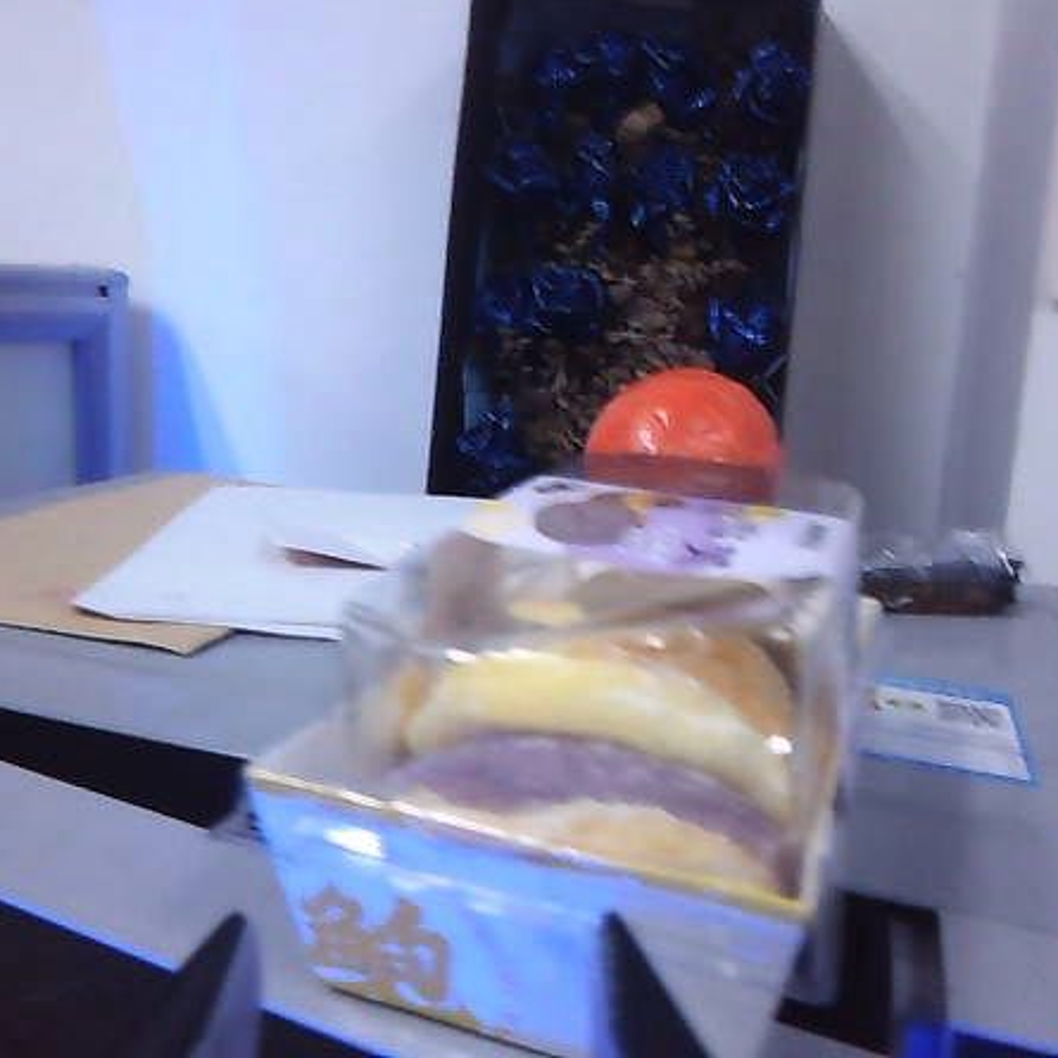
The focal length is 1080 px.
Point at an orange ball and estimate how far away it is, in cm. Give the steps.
Pixel: (685, 414)
Edge pixels: (605, 407), (771, 422)
Apparent span = √((771 - 605)² + (422 - 407)²) = 167 px
True span ≈ 6.2 cm
Distance from the camera = focal length × true span / apparent span = 1080 × 6.2 / 167 = 40.1 cm
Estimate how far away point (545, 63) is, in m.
0.71
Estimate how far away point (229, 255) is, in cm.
84.1
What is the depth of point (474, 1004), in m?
0.14
